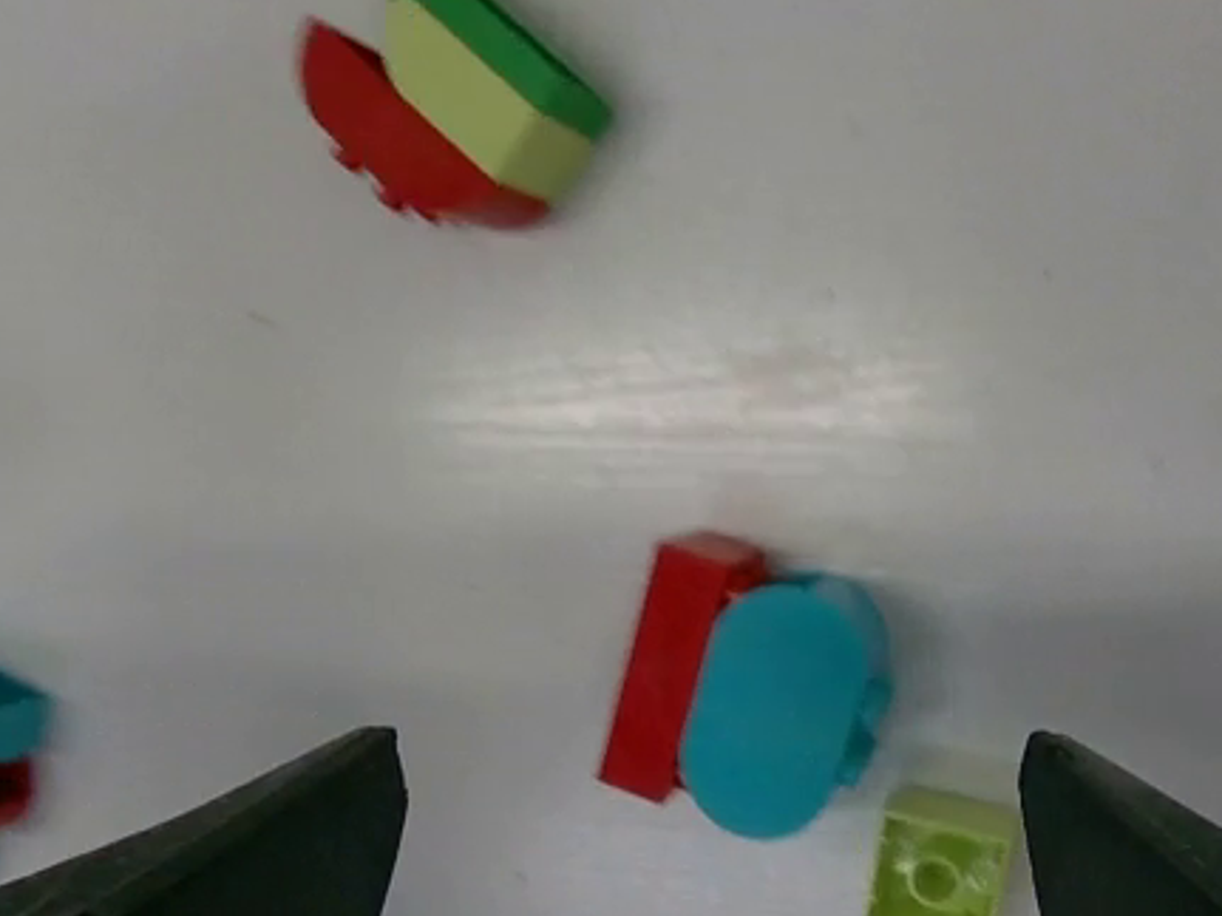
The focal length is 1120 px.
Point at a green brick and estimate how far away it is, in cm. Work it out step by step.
Pixel: (942, 846)
Endpoints: (881, 853), (1005, 882)
Size in the image = √((1005 − 881)² + (882 − 853)²) = 127 px
Actual size ≈ 3.0 cm
Distance from the camera = focal length × actual size ÷ size in the image = 1120 × 3.0 ÷ 127 = 26.5 cm
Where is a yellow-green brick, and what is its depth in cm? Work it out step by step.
Pixel: (520, 146)
Endpoints: (444, 135), (494, 73)
Size in the image = √((494 − 444)² + (135 − 73)²) = 80 px
Actual size ≈ 1.8 cm
Distance from the camera = focal length × actual size ÷ size in the image = 1120 × 1.8 ÷ 80 = 25.2 cm
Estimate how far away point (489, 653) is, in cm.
31.7
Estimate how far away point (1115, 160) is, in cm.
25.1
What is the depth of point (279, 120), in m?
0.308
